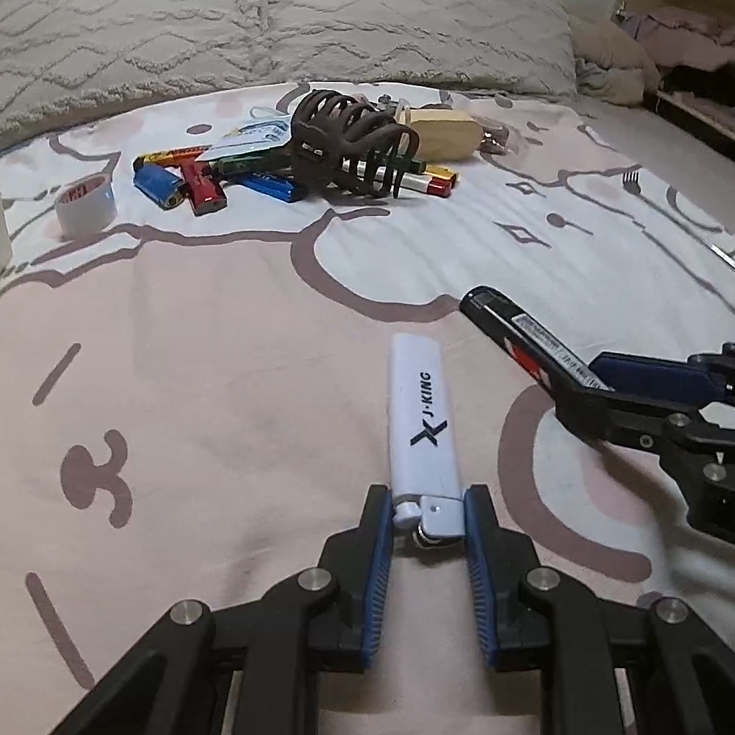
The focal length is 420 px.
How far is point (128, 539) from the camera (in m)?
0.097
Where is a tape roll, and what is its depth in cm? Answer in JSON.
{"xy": [83, 206], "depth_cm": 17.9}
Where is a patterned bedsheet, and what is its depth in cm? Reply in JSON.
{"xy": [167, 424], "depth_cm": 12.5}
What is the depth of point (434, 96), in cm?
39.5
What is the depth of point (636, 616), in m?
0.067
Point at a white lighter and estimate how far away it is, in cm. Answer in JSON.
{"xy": [427, 492], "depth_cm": 11.7}
